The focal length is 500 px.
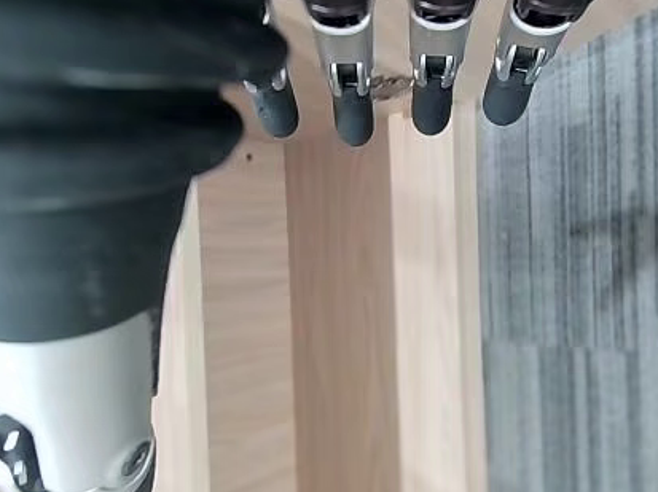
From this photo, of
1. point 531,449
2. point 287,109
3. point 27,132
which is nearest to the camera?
point 27,132

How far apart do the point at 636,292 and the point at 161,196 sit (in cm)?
65.7

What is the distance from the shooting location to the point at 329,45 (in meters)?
0.134

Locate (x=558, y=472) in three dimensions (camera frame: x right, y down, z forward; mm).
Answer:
(298, 294, 649)

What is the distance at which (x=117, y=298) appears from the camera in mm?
53

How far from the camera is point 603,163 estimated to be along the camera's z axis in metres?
0.610

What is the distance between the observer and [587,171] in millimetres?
622

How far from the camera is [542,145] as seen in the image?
2.162ft

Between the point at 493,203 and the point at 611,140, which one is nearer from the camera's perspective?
the point at 611,140

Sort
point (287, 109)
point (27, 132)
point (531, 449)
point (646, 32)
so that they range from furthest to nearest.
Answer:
1. point (531, 449)
2. point (646, 32)
3. point (287, 109)
4. point (27, 132)

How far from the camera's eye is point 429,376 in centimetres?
70.7

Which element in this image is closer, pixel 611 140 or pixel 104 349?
pixel 104 349

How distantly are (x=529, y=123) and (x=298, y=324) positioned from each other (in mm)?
485

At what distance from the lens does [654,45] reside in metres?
0.568

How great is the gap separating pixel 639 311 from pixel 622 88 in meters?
0.266

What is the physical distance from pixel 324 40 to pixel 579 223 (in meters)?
0.590

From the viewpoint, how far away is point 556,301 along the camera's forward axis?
0.650 meters

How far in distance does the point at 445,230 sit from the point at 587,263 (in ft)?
0.594

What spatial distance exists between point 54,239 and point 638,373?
26.88 inches

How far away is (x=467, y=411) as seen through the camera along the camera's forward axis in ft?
2.259

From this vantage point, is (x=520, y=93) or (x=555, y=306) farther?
(x=555, y=306)

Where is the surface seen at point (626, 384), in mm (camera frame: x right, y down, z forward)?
(355, 165, 594)

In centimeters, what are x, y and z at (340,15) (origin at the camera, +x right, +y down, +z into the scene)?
(0.3, -5.4, 11.7)
